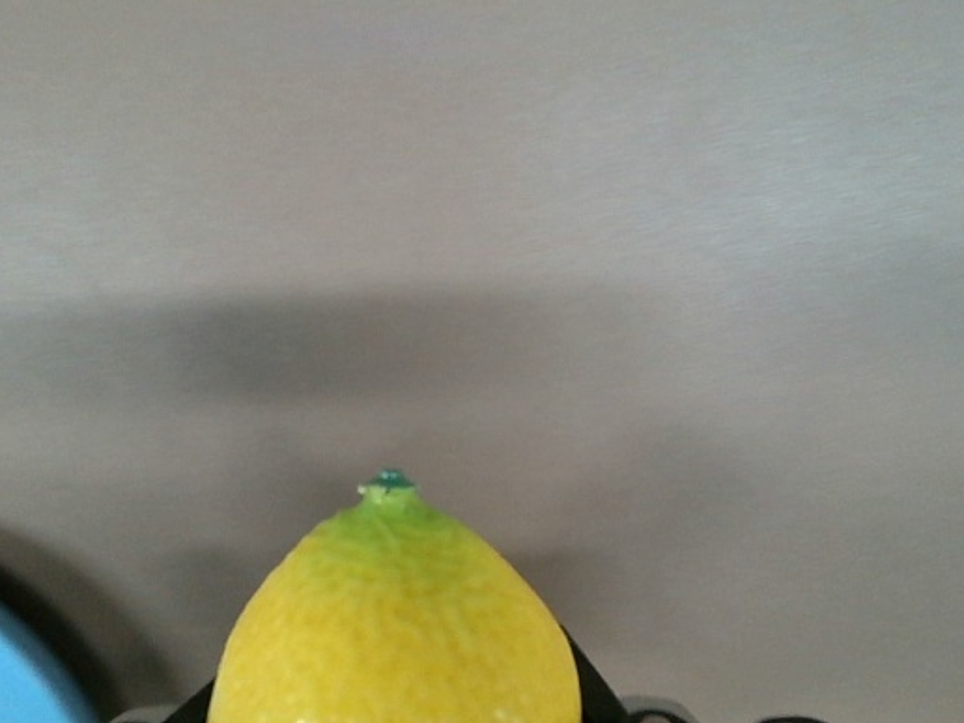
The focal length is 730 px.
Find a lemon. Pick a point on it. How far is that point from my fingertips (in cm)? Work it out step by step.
Where the fingertips would meet: pixel (416, 647), depth ≈ 16.4 cm
Lemon: pixel (398, 688), depth ≈ 9.5 cm
Ahead = object depth - fingertip depth = 9.5 - 16.4 = -6.9 cm
Right of the fingertips ≈ 0.2 cm
Down from the fingertips ≈ -2.0 cm
Total distance = √(ahead² + right² + down²) = √((-6.9)² + 0.2² + (-2.0)²) = 7.2 cm
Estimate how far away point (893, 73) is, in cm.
18.1
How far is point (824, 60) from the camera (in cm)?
18.2
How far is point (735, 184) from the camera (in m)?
0.190
